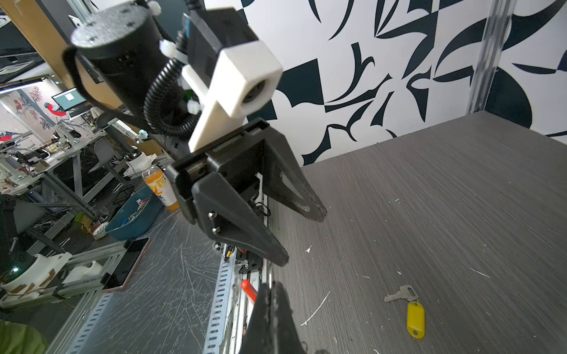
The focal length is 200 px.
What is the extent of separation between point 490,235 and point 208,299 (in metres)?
0.575

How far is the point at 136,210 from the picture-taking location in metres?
0.814

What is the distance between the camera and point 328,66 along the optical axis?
23.93 inches

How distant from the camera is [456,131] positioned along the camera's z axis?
1.945 ft

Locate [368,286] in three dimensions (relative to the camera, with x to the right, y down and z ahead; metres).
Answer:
(0.182, 0.188, 0.368)

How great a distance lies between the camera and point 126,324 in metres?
0.472

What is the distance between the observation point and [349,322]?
33.8cm

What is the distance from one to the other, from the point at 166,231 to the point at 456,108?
3.526ft

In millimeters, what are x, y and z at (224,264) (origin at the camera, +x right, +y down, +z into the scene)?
(-116, 204, 508)

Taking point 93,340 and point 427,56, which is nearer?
point 93,340

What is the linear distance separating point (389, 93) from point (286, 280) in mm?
633

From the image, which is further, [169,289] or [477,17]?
[477,17]

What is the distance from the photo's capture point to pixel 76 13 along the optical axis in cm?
51.1

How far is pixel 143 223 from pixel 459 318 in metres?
0.846

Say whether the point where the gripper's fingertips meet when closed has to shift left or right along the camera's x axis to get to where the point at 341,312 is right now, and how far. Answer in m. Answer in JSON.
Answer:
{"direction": "right", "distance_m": 0.128}

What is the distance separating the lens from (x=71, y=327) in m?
0.518

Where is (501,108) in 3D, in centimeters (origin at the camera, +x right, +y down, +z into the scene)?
(69.3, -19.8, 59.4)

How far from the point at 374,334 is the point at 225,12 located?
0.425m

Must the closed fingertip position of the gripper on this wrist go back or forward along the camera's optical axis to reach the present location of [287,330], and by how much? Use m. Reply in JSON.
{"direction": "back", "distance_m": 0.030}

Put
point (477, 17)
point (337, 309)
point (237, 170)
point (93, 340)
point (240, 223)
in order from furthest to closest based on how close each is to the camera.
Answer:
point (477, 17), point (93, 340), point (337, 309), point (237, 170), point (240, 223)

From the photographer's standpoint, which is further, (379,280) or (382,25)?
(382,25)

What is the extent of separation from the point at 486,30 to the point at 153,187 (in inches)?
44.06

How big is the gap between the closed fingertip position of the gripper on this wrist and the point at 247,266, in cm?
40.8

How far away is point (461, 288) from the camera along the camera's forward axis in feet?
1.061

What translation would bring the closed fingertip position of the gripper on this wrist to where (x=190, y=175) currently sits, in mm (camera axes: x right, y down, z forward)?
(-62, -53, 63)

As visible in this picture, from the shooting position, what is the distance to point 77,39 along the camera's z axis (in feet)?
0.449

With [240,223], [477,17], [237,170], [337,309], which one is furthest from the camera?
[477,17]
